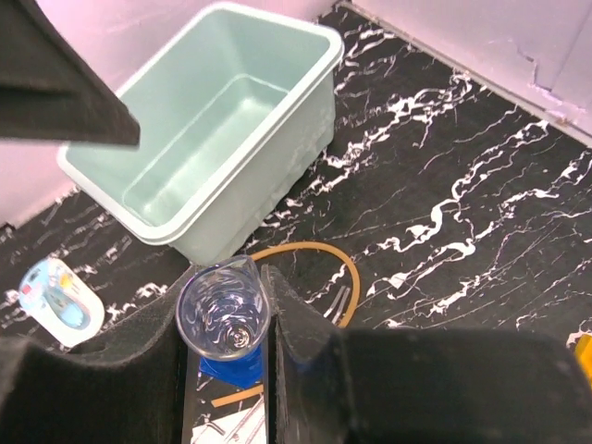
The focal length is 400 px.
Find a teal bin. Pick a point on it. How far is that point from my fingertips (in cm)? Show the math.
Where the fingertips would meet: pixel (231, 273), depth ≈ 14.9 cm
Teal bin: pixel (230, 121), depth ≈ 59.5 cm
Forward = object depth − fingertip depth = 59.5 − 14.9 = 44.6 cm
Right of the fingertips ≈ -2.5 cm
Down from the fingertips ≈ -17.2 cm
Total distance = √(forward² + right² + down²) = √(44.6² + (-2.5)² + (-17.2)²) = 47.9 cm
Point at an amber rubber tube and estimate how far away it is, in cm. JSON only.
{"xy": [355, 281], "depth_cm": 42.4}
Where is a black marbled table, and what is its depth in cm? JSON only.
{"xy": [462, 213], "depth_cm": 43.1}
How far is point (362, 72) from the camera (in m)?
0.573
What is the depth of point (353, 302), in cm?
41.5
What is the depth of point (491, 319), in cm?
37.3
